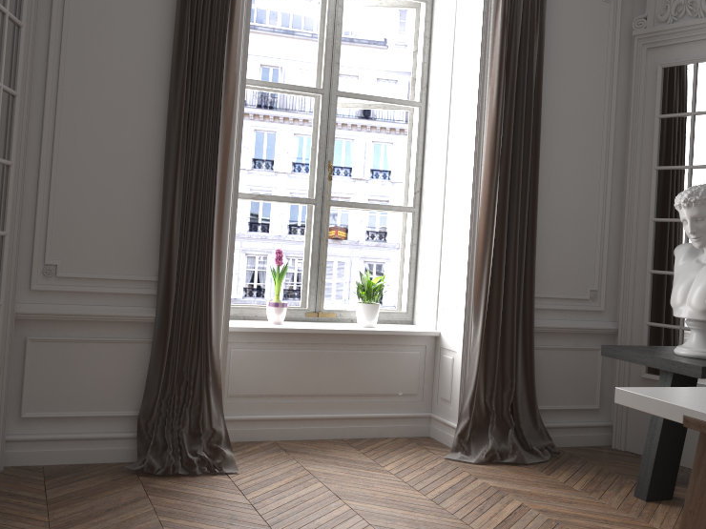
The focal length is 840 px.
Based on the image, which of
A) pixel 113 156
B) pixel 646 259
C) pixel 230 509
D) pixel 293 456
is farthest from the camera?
pixel 646 259

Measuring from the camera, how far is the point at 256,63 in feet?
27.2

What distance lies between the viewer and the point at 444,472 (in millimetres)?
4733

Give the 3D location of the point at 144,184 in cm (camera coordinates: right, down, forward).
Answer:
(-112, -43, 449)

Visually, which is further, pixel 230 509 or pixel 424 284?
pixel 424 284

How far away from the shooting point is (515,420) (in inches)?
204

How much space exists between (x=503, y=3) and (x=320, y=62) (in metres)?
1.29

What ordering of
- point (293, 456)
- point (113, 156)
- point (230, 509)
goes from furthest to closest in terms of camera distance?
1. point (293, 456)
2. point (113, 156)
3. point (230, 509)

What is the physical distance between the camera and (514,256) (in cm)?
518

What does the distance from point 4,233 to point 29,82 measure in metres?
0.77

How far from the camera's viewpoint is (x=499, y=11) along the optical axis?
512cm

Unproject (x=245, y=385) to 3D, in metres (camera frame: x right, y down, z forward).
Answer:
(-0.65, 0.73, 5.12)

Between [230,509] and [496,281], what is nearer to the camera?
[230,509]

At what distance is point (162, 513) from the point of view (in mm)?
3755

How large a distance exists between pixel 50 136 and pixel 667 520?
11.8ft

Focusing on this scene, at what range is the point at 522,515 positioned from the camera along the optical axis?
4.07 meters

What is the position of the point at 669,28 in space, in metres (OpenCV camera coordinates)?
(2.02, -1.51, 5.31)

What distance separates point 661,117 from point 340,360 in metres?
2.58

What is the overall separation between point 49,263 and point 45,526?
1388 millimetres

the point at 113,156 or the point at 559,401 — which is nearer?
the point at 113,156

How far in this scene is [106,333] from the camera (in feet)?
14.6

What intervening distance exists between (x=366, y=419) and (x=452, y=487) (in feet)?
3.50

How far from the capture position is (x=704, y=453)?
295cm
